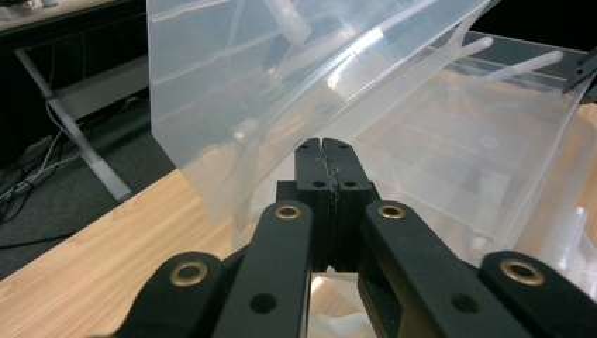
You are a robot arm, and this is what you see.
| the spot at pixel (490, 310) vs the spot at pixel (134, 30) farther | the spot at pixel (134, 30) |
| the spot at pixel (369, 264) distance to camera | 0.08 m |
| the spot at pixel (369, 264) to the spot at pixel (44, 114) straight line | 1.99 m |
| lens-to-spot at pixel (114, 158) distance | 1.53 m |
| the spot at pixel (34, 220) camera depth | 1.26 m |
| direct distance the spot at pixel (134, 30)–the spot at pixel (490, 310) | 2.05 m |
